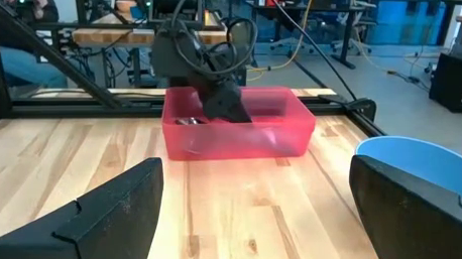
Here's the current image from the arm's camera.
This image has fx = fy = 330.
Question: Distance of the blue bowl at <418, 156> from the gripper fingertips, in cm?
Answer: approx 44.1 cm

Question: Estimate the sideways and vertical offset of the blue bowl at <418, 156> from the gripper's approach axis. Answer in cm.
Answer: right 25.3 cm and down 16.1 cm

